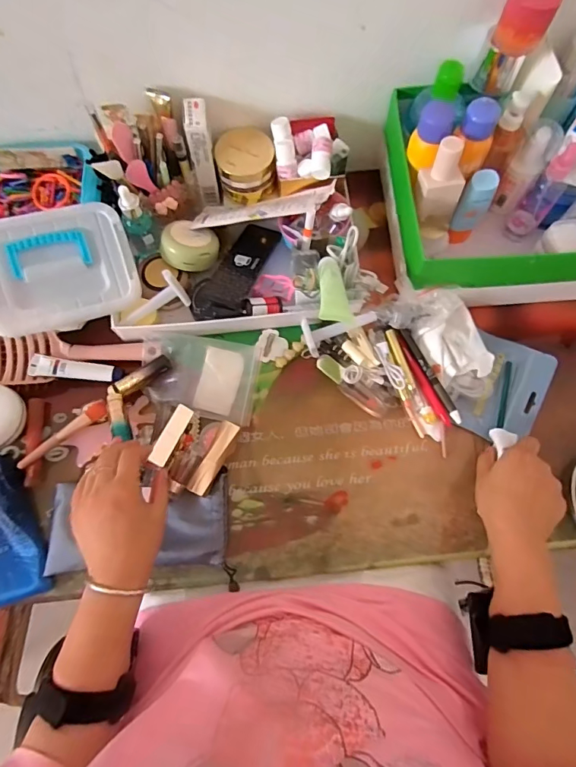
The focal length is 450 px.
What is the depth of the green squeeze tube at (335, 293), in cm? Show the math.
Endpoints: (330, 256), (331, 321)
Physical span ~ 6.8 cm
Span in the image = sqrt((331 - 330)**2 + (321 - 256)**2) = 65 px
Distance = focal length * physical span / span in the image = 450 * 6.8 / 65 = 47.1 cm
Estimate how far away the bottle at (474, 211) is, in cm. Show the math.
Endpoints: (488, 169), (457, 244)
Physical span ~ 9.9 cm
Span in the image = sqrt((488 - 457)**2 + (244 - 169)**2) = 81 px
Distance = focal length * physical span / span in the image = 450 * 9.9 / 81 = 55.0 cm
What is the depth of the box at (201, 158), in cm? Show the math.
Endpoints: (191, 97), (209, 206)
Physical span ~ 13.9 cm
Span in the image = sqrt((209 - 191)**2 + (206 - 97)**2) = 110 px
Distance = focal length * physical span / span in the image = 450 * 13.9 / 110 = 56.9 cm
